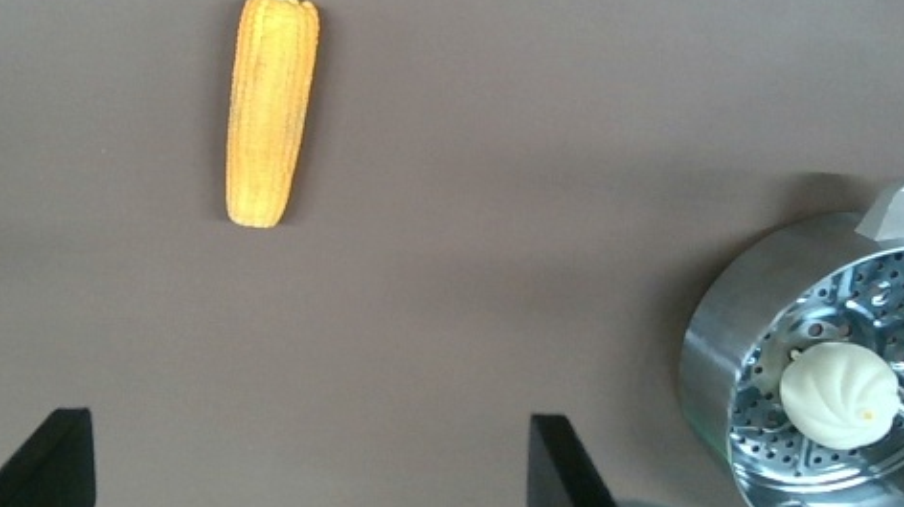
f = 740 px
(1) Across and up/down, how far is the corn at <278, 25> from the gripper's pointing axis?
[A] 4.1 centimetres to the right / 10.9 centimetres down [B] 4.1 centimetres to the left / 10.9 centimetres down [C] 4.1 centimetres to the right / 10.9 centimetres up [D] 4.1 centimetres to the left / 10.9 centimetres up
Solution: D
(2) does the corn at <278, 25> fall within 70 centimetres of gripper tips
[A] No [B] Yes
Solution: B
